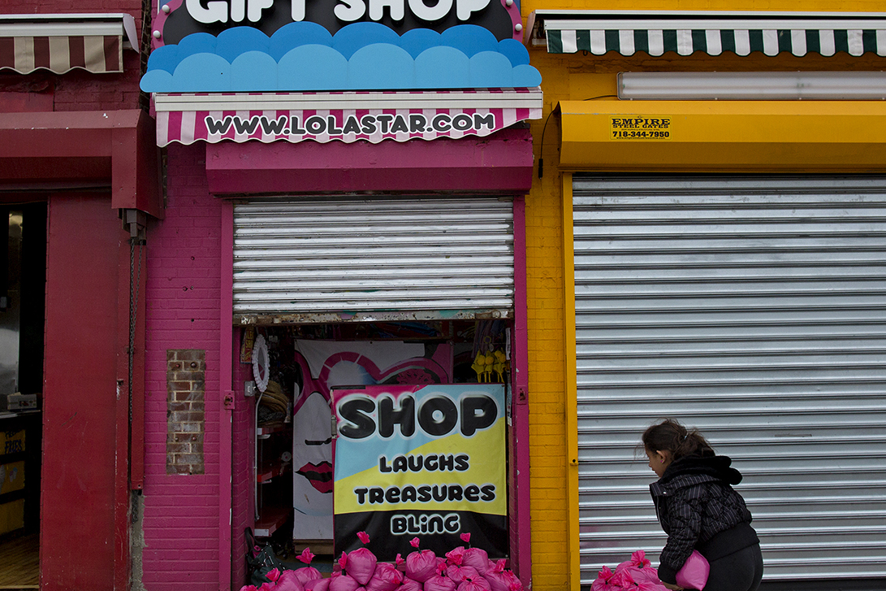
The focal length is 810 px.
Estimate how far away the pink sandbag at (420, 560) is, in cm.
574.2
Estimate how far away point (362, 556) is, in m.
5.77
